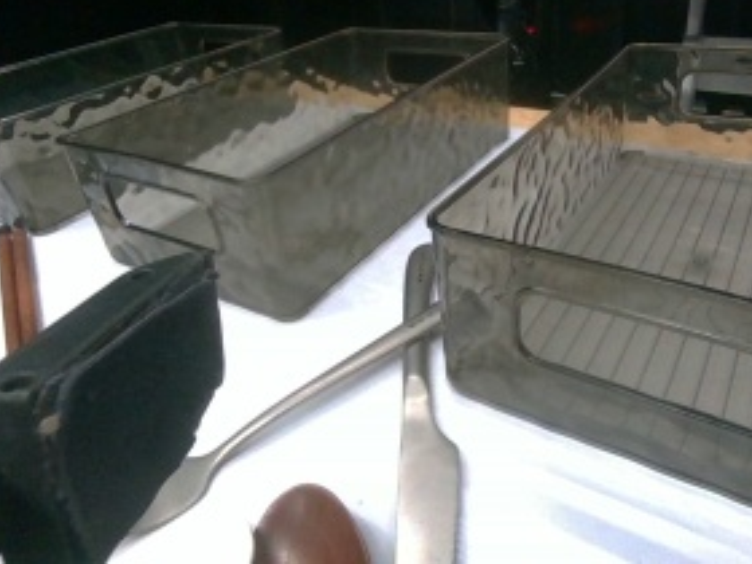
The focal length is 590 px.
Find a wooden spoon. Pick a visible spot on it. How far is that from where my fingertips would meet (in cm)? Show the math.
Where the fingertips would meet: pixel (490, 275), depth: about 11.2 cm
Wooden spoon: pixel (304, 533), depth: about 16.9 cm
Forward = object depth - fingertip depth = 16.9 - 11.2 = 5.7 cm
Right of the fingertips: about -4.9 cm
Down from the fingertips: about 7.8 cm
Total distance = sqrt(forward^2 + right^2 + down^2) = sqrt(5.7^2 + (-4.9)^2 + 7.8^2) = 10.8 cm
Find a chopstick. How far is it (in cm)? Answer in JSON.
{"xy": [12, 243], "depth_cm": 36.0}
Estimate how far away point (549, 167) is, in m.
0.29
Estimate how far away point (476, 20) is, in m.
1.70
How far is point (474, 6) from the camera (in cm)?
165.2
